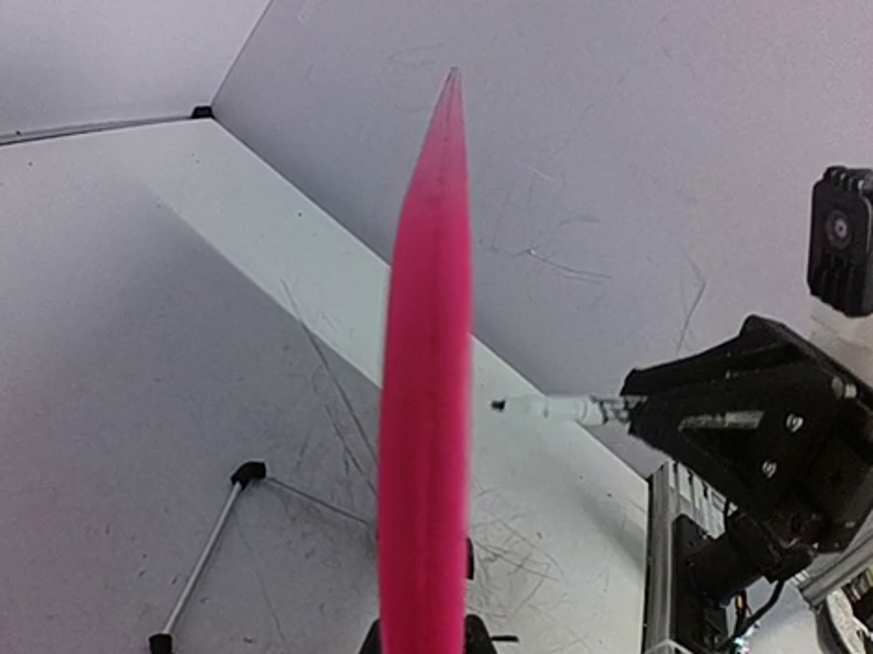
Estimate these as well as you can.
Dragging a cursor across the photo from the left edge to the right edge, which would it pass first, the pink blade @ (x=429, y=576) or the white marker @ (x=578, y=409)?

the pink blade

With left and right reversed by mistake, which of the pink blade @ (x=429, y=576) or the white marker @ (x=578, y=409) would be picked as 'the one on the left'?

the white marker

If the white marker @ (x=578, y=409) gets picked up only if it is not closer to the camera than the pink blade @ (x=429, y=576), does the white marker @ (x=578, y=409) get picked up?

yes

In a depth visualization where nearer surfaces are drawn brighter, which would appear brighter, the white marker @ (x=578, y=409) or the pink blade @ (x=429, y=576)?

the pink blade

